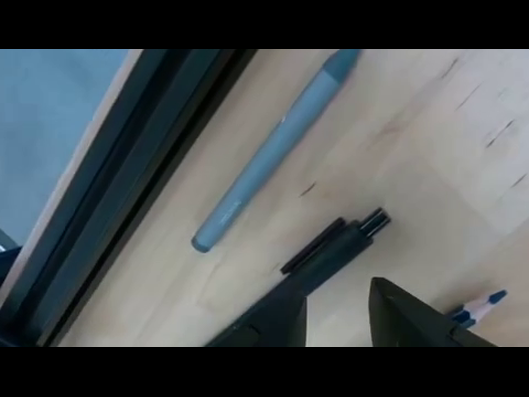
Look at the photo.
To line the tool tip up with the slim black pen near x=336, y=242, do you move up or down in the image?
up

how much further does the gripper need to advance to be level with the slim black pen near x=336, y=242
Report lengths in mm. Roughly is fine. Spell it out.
fourteen millimetres

